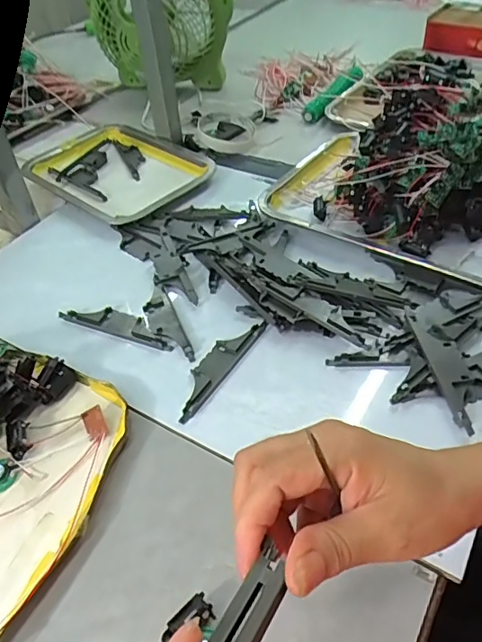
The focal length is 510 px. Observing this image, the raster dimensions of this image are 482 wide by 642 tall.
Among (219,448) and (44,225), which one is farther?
(44,225)

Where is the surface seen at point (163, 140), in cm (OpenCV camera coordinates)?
(-12.0, -27.8, 78.8)

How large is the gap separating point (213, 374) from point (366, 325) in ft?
0.521

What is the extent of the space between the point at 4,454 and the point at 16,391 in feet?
0.174

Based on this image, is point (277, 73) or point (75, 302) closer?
point (75, 302)

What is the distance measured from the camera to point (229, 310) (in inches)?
21.26

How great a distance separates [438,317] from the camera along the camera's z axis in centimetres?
50.7

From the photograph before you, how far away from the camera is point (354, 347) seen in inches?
18.91

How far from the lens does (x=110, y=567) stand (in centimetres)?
36.6

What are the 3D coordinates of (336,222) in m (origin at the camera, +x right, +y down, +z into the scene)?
(0.117, -0.120, 0.625)

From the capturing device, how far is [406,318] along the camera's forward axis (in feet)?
1.632

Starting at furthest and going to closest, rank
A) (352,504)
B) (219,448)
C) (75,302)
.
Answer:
(75,302)
(219,448)
(352,504)

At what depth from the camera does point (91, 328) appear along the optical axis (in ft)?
1.763

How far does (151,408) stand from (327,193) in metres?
0.376

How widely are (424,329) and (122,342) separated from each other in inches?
11.75

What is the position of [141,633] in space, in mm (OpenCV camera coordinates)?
(-66, 206, 337)

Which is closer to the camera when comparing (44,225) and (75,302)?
(75,302)

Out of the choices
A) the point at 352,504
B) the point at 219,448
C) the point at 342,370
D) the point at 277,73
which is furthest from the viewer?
the point at 277,73

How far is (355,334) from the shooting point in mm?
479

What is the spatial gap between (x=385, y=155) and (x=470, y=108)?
97 mm

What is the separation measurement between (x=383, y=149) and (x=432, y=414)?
1.028ft

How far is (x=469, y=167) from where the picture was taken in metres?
0.566

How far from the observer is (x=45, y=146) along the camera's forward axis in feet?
2.887
